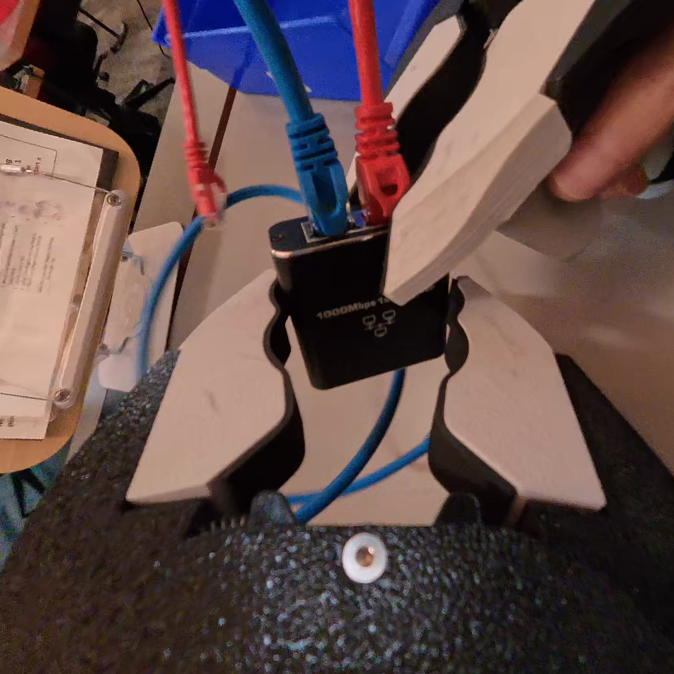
Checking: how far is point [476, 627] from my camera right now?
A. 0.045 m
B. 0.029 m
Answer: A.
distance camera point [122, 52]
A. 2.800 m
B. 4.347 m
Answer: A.
Could you check if point [399, 0] is closer to the camera than 0.6 m?
A. No
B. Yes
Answer: B.
How far into the scene is point [121, 196], counting from the camera?
A. 0.517 m
B. 0.368 m
Answer: B.
